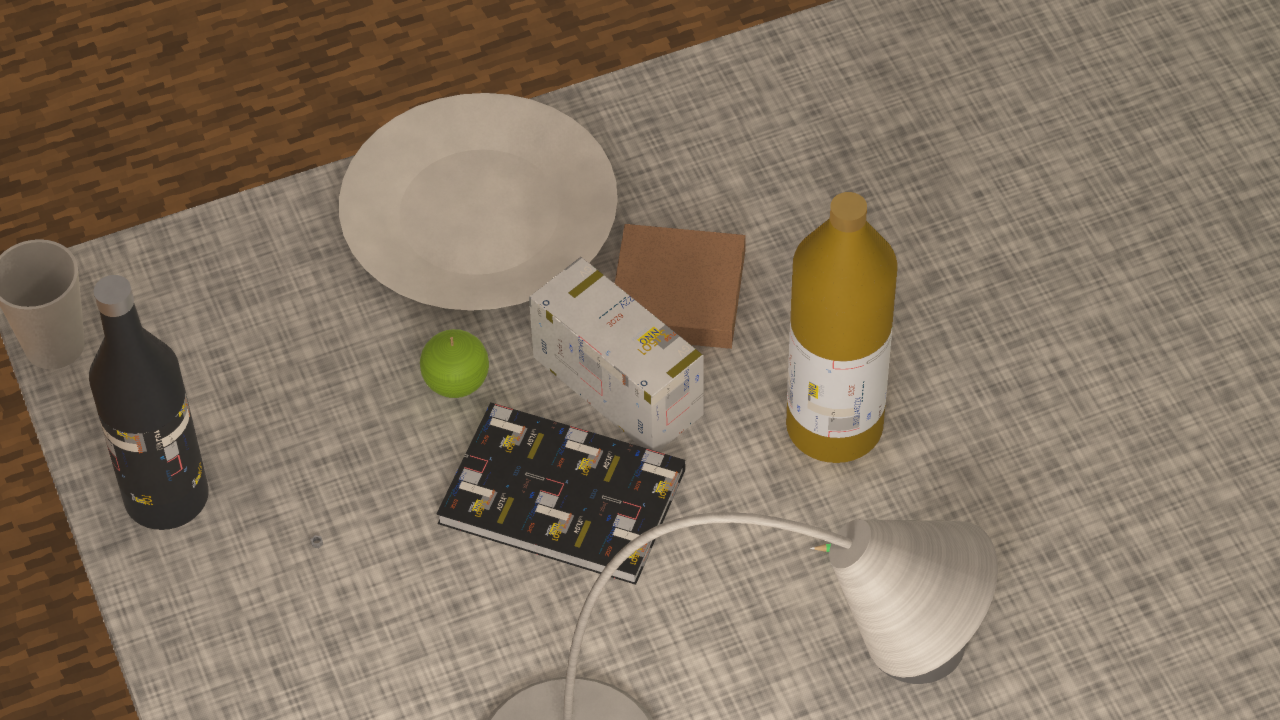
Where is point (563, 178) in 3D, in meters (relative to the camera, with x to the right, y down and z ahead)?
(-0.073, -0.174, 2.852)

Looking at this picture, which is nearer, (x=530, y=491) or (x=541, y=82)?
(x=530, y=491)

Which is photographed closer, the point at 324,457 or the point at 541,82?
the point at 324,457

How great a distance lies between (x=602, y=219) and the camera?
2.807m

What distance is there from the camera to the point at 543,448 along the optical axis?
265.9 cm

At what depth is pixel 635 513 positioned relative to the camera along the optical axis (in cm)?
261.7

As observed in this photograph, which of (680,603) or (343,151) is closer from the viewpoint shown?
(680,603)

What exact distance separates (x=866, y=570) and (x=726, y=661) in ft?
1.397

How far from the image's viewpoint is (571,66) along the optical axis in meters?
3.800

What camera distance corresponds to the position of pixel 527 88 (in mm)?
3779

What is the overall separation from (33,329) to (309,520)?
30.6 centimetres

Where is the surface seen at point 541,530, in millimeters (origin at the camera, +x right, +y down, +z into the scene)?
(-86, 149, 2608)

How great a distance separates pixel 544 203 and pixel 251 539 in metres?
0.450

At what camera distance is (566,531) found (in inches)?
102.64

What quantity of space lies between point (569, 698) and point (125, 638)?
43.0cm

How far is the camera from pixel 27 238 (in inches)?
143.70

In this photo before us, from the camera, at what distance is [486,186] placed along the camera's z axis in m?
2.853
